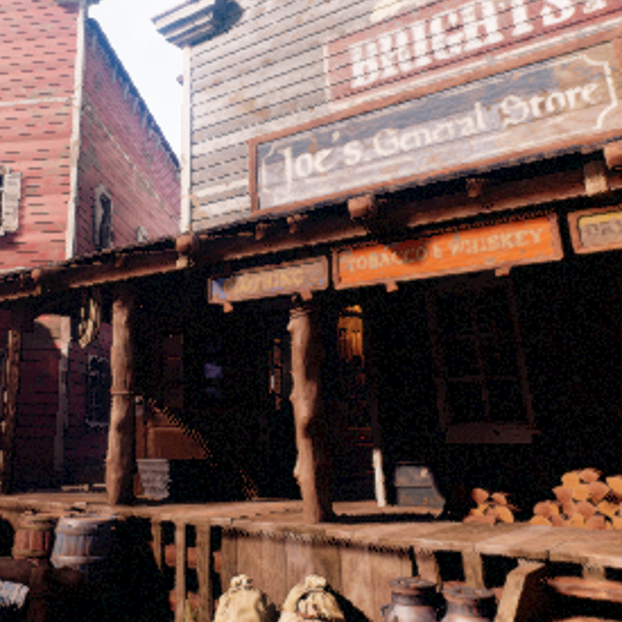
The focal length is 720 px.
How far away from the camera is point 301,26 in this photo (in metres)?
9.75

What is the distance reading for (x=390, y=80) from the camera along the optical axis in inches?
352

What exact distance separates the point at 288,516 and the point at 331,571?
86 centimetres

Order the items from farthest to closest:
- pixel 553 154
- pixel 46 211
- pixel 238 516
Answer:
pixel 46 211, pixel 238 516, pixel 553 154

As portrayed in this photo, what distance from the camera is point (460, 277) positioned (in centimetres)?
830

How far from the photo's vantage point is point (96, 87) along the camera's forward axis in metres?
16.7

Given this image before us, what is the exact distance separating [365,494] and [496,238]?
5.03 m

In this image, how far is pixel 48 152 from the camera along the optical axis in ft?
50.2

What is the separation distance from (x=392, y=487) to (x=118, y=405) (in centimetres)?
309

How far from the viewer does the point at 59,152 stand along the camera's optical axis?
15.3m

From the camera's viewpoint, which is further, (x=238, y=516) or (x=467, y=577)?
(x=238, y=516)

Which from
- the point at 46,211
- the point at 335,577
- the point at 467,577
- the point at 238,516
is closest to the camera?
the point at 467,577

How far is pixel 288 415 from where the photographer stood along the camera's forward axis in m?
10.0

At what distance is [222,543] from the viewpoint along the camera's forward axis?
732 cm

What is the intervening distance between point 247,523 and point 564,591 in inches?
106

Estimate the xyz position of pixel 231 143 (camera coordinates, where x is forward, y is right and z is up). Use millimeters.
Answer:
(10187, -1145, 2433)

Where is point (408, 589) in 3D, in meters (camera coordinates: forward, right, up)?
(5.87, 0.62, -1.90)

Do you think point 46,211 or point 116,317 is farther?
point 46,211

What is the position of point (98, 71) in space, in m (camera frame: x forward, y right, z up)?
(16.86, -5.31, 6.00)

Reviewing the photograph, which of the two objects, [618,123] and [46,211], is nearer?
[618,123]

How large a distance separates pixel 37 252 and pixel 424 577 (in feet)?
37.5

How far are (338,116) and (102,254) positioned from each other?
3173mm

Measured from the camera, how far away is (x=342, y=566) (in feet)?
21.9
